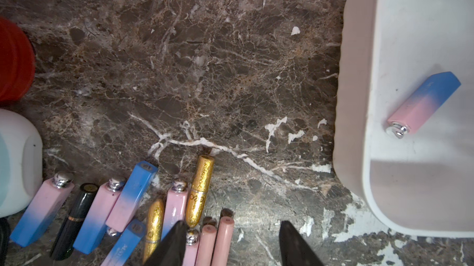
Operator: If the gripper ignored the item closer to the image's bottom edge, which of the gold lipstick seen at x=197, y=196 or the marble would it pick?
Robot: The marble
Operator: To place a caption next to the marble outside the gap between the marble and the gripper, should it sit to the right or left of the marble?
Robot: Left
